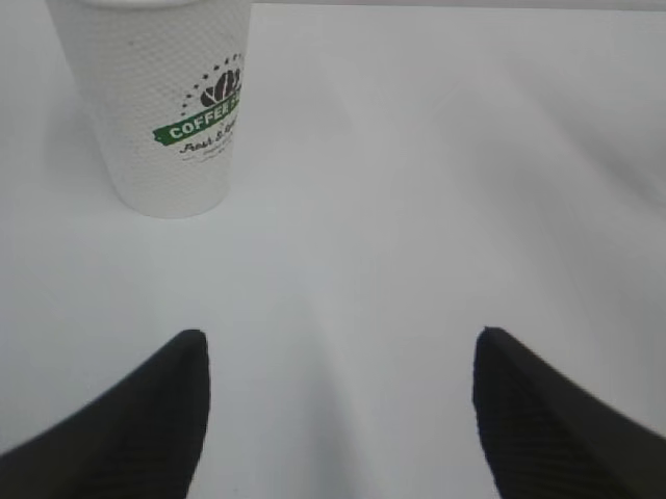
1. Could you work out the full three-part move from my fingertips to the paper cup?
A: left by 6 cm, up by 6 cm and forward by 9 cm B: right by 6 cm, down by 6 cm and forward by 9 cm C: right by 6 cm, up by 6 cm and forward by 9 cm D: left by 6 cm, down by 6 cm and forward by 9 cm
A: left by 6 cm, up by 6 cm and forward by 9 cm
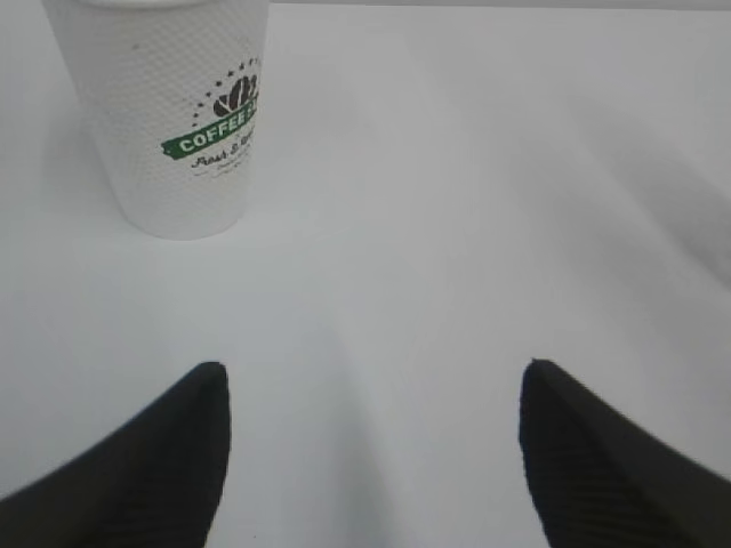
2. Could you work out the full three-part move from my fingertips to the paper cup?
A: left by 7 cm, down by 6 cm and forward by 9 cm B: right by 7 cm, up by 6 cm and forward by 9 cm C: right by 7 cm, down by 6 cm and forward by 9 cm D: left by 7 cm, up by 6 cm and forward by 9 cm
D: left by 7 cm, up by 6 cm and forward by 9 cm
